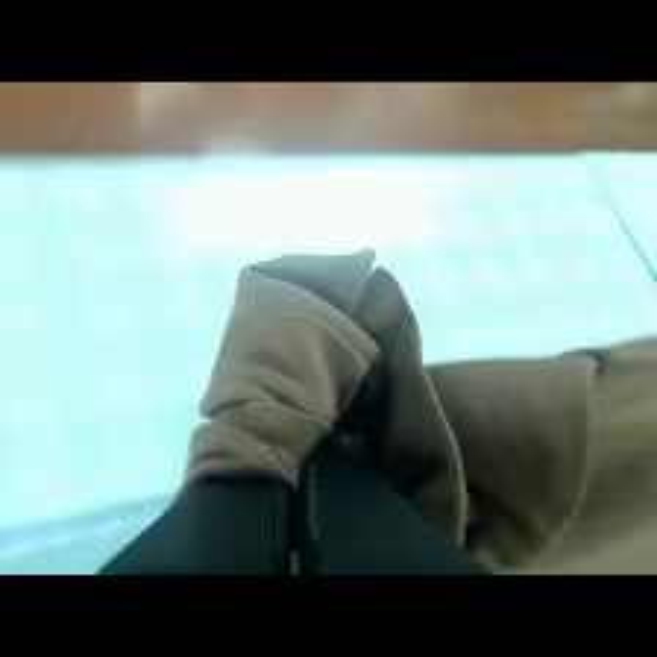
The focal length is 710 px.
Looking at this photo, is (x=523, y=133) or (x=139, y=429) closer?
(x=139, y=429)

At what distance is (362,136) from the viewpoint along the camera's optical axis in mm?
891

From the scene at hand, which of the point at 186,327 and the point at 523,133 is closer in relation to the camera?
the point at 186,327

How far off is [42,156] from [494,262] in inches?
20.67

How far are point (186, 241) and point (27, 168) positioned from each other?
168 mm

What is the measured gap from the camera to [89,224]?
2.255ft

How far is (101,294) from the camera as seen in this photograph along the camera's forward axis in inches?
25.76

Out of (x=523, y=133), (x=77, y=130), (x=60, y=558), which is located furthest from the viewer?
(x=523, y=133)

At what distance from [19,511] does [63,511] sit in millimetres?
32

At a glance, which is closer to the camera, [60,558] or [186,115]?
[60,558]

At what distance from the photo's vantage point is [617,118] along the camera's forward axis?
1120 mm

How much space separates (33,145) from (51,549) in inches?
15.96

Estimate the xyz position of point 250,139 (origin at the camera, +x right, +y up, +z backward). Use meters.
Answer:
(-0.065, 0.234, -0.820)

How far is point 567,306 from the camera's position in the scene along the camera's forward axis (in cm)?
86.7

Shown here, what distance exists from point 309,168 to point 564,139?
1.459 ft

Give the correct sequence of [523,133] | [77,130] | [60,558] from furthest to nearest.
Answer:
[523,133] > [77,130] > [60,558]

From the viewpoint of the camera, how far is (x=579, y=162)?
102.8 cm

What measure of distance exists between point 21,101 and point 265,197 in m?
0.269

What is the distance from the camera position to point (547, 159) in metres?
1.005

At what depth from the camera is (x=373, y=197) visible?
2.773 ft

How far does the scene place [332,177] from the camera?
33.04 inches

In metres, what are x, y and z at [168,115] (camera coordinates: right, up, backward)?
(-0.154, 0.251, -0.789)

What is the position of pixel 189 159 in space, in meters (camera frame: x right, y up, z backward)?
(-0.128, 0.197, -0.771)
